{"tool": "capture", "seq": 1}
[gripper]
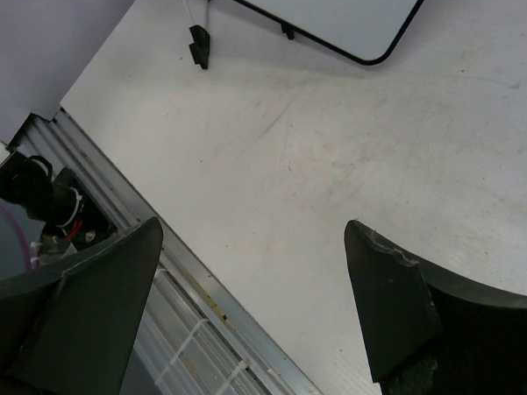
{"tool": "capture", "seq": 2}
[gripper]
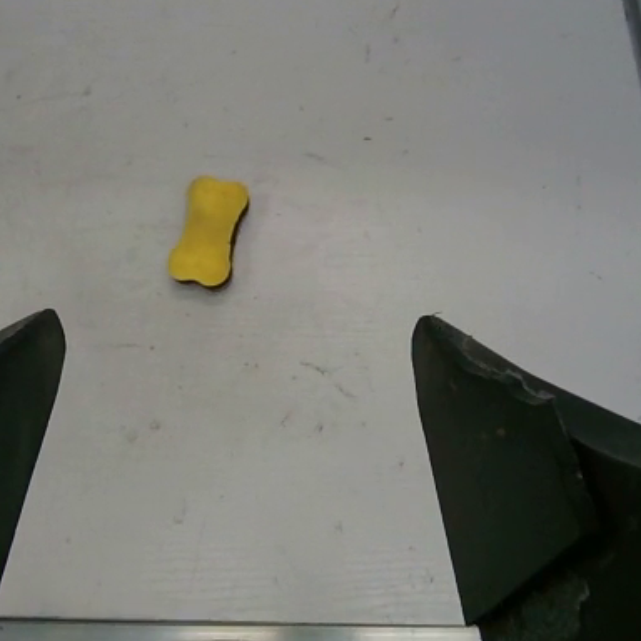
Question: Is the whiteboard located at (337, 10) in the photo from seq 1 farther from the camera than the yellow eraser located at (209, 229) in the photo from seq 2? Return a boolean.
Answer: False

